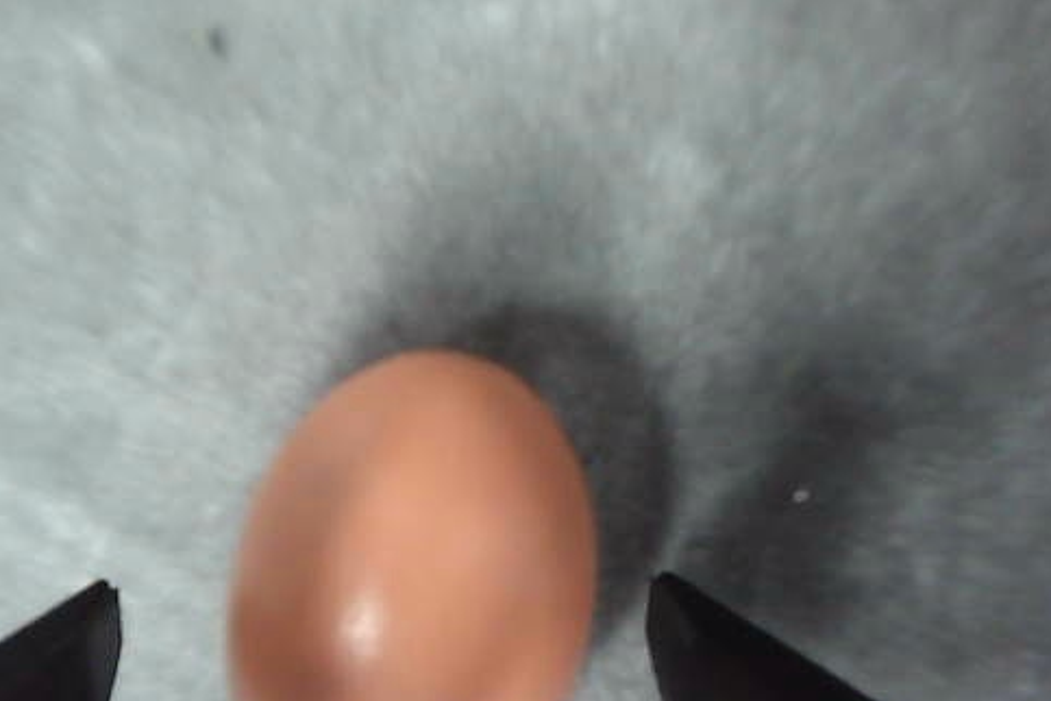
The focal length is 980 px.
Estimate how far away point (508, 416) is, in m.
0.111
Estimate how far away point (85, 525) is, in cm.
15.6
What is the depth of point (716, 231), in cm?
12.8
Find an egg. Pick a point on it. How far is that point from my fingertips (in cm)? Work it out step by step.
Where the fingertips would meet: pixel (390, 609), depth ≈ 12.3 cm
Egg: pixel (416, 582), depth ≈ 10.3 cm
Forward = object depth − fingertip depth = 10.3 − 12.3 = -2.0 cm
Right of the fingertips ≈ 0.3 cm
Down from the fingertips ≈ -0.8 cm
Total distance = √(forward² + right² + down²) = √((-2.0)² + 0.3² + (-0.8)²) = 2.2 cm
